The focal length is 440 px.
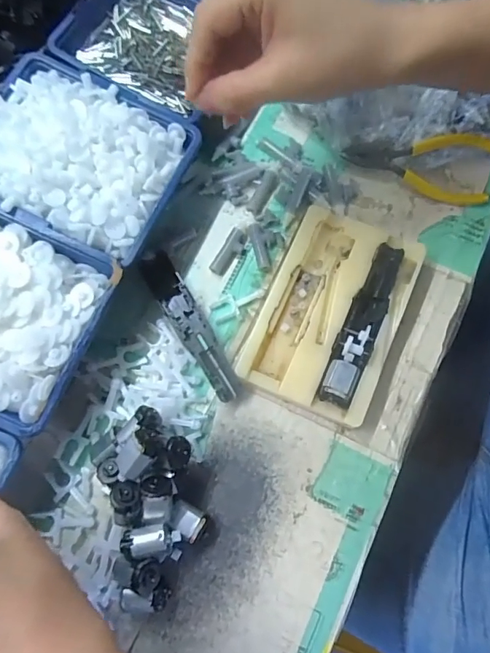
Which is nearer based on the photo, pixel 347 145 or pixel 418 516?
pixel 347 145

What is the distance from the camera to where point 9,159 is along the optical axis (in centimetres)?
28.9

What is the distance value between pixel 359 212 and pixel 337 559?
24.8 cm

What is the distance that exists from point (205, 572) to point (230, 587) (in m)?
0.018

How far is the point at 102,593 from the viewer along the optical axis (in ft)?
0.897

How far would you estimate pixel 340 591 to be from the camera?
0.891 ft

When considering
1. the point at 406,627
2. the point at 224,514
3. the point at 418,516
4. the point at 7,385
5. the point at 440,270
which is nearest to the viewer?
the point at 7,385

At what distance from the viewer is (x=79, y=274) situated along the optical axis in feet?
0.967

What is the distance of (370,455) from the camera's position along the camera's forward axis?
0.965 ft

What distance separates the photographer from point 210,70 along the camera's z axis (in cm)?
24.2

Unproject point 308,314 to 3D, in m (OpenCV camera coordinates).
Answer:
(0.043, -0.008, 0.305)

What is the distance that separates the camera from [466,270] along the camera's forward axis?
328 millimetres

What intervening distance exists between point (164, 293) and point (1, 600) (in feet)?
0.683

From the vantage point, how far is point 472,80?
10.20 inches

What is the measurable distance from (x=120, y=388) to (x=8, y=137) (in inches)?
6.99

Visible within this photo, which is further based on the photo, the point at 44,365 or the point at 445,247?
the point at 445,247

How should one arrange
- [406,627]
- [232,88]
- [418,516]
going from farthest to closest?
[418,516] → [406,627] → [232,88]

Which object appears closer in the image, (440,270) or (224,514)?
(224,514)

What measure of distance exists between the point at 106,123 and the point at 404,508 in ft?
1.397

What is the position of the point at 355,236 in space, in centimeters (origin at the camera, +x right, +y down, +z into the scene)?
(7.9, -6.5, 31.9)

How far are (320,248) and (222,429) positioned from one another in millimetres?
146

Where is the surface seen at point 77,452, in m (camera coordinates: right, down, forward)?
(-0.112, 0.084, 0.299)

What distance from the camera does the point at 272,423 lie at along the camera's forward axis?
304 mm
